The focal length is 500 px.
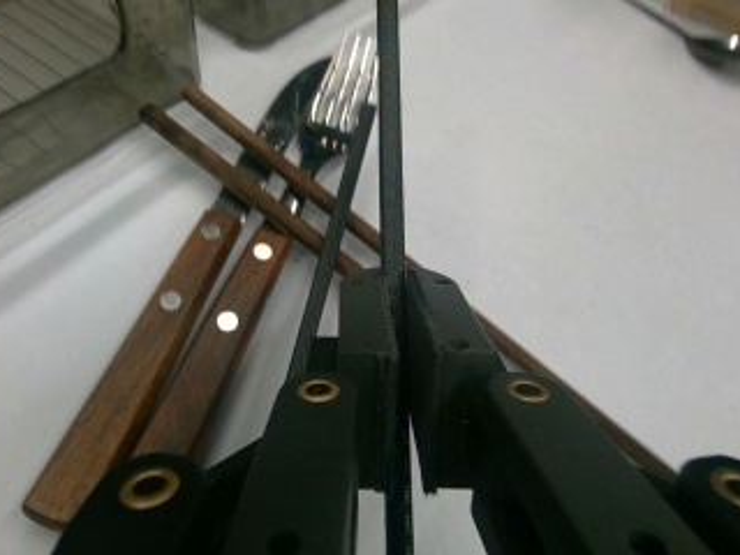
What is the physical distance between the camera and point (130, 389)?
0.425ft

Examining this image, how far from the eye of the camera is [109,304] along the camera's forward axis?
0.153 m

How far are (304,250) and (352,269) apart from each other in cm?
2.1

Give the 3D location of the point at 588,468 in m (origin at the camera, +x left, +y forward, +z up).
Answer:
(-0.024, 0.056, -0.021)

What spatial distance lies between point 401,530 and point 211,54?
21.6 centimetres

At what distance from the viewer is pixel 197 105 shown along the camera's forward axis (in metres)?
0.190

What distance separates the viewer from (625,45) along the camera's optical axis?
0.953 feet

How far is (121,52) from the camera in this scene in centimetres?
16.5

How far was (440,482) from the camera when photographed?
79 mm

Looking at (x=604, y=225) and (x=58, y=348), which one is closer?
(x=58, y=348)

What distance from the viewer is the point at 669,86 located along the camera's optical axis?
0.274 m

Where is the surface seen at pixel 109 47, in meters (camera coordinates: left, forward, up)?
(0.086, 0.160, 0.076)

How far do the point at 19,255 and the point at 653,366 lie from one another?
215mm

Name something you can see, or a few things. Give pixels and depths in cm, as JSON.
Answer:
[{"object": "wood-handled knife", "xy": [146, 348], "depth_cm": 13.7}, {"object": "fork", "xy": [345, 75], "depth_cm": 23.1}]

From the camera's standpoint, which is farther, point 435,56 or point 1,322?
point 435,56

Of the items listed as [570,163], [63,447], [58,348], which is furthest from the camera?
[570,163]

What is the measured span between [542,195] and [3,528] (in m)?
0.210

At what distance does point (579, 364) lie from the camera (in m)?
0.172
